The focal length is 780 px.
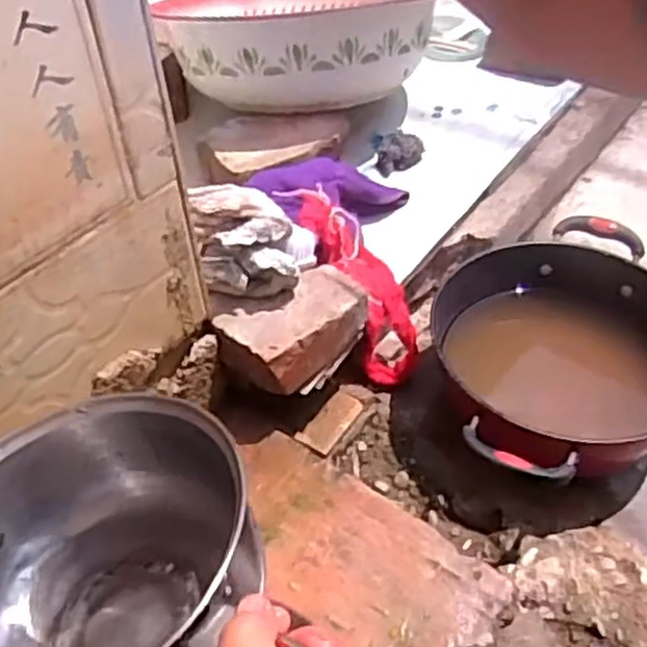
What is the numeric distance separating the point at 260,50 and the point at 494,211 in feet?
1.00

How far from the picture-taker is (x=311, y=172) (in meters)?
0.79

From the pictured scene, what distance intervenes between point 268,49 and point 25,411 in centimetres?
45.7

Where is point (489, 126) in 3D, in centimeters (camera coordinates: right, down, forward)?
(20.0, -23.8, 94.0)

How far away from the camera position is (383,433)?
772 millimetres

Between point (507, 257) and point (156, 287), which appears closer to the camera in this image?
point (156, 287)

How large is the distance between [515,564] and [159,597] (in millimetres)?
349

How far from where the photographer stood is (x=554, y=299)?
79.3cm

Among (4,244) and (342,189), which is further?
(342,189)

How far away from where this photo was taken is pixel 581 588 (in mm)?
650

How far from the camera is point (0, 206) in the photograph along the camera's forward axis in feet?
1.59

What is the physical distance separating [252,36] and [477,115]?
1.013 ft

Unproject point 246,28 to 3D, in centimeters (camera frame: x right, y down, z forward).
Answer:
(-7.8, -29.7, 79.6)

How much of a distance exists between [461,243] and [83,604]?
0.54 m

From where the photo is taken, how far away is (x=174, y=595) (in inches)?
17.24

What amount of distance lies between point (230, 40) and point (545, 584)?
23.97 inches

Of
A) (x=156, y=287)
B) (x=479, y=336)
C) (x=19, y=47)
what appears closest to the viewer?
(x=19, y=47)

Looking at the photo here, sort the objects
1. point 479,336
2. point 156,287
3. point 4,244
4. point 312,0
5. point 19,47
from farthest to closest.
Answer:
point 312,0 > point 479,336 > point 156,287 > point 4,244 > point 19,47

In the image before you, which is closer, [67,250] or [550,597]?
[67,250]

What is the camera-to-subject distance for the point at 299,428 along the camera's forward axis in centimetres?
76.0

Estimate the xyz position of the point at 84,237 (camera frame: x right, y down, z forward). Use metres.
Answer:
(-0.166, -0.060, 0.550)

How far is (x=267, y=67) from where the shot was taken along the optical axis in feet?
2.73

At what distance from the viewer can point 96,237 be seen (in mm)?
560
